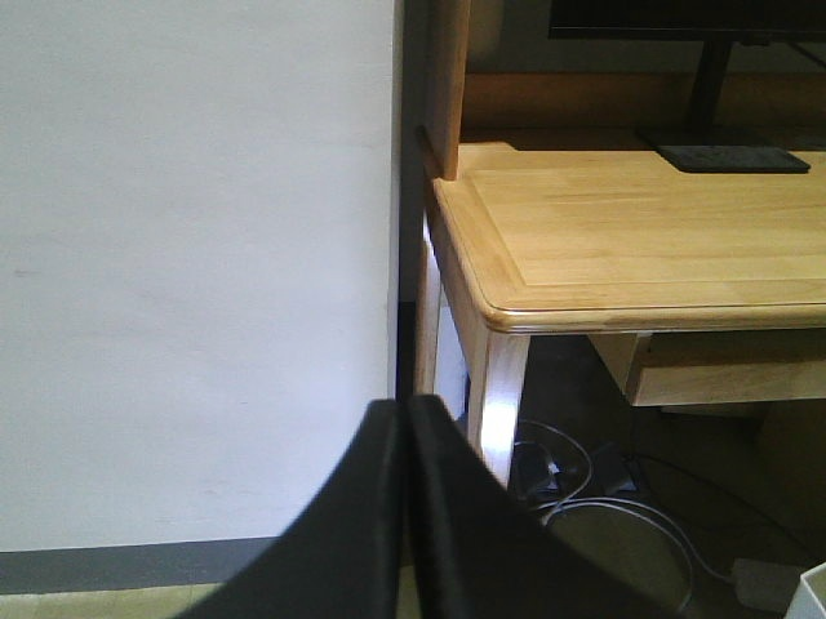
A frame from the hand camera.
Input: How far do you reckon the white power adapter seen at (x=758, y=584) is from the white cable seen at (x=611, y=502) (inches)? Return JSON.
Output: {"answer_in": 11.0}
